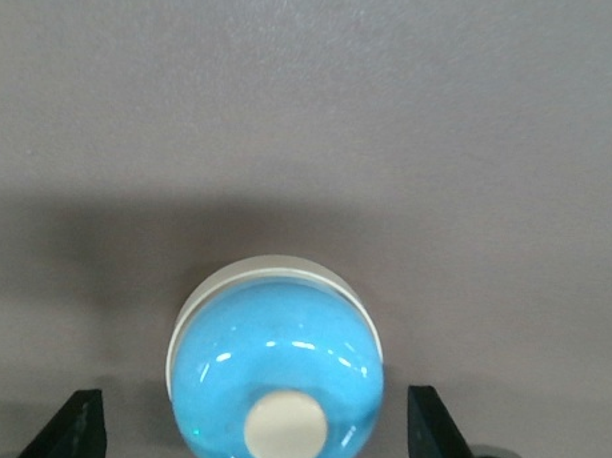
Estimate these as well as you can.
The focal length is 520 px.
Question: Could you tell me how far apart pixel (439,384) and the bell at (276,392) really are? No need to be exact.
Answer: 7cm

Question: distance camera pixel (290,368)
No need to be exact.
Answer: 12cm

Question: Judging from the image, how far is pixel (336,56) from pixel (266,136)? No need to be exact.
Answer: 3cm

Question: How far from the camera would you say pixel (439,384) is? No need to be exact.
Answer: 17cm

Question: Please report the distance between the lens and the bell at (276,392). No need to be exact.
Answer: 12cm

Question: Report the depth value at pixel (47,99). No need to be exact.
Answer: 14cm

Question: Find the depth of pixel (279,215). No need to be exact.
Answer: 15cm

